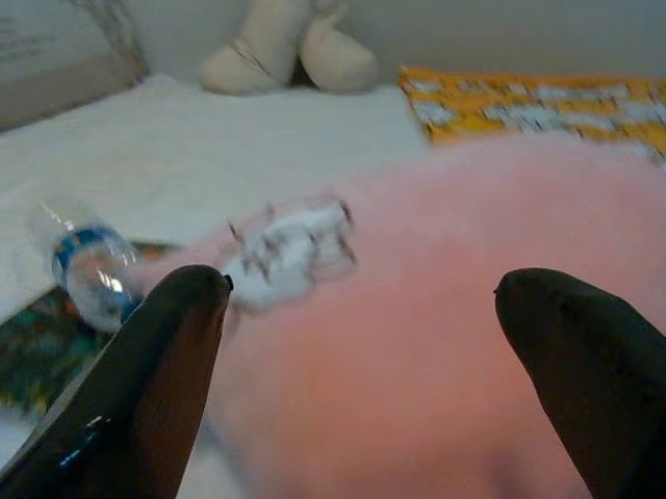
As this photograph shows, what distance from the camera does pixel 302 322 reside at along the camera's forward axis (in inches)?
7.22

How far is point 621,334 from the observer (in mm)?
68

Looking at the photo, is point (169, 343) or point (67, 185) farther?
point (67, 185)

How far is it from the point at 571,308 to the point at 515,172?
18.7 centimetres

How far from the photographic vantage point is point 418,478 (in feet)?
0.455

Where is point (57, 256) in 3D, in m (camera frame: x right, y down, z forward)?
(-0.209, 0.007, 0.322)

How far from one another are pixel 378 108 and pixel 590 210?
30.79 inches

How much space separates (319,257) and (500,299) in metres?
0.113

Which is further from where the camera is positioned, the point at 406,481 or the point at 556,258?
the point at 556,258

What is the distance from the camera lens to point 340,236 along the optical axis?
214 mm

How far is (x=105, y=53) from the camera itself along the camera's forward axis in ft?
3.530

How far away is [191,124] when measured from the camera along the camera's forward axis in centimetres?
84.7

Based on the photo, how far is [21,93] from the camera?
2.780 ft

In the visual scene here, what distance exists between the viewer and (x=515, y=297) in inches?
3.77

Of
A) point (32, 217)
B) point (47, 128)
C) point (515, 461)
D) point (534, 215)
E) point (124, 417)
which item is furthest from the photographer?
point (47, 128)

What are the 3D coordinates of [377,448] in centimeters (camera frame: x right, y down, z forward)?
(1.6, 6.9, 14.5)

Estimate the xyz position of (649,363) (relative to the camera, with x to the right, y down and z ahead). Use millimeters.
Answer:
(47, 17, 62)

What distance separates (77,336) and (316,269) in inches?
8.89

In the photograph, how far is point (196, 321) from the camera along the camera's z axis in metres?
0.081

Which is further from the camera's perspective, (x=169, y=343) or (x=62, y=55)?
(x=62, y=55)

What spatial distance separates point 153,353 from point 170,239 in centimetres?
42.8

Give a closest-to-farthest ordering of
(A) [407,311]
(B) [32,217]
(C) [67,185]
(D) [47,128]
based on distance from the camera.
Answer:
1. (A) [407,311]
2. (B) [32,217]
3. (C) [67,185]
4. (D) [47,128]

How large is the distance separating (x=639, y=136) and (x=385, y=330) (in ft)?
2.635
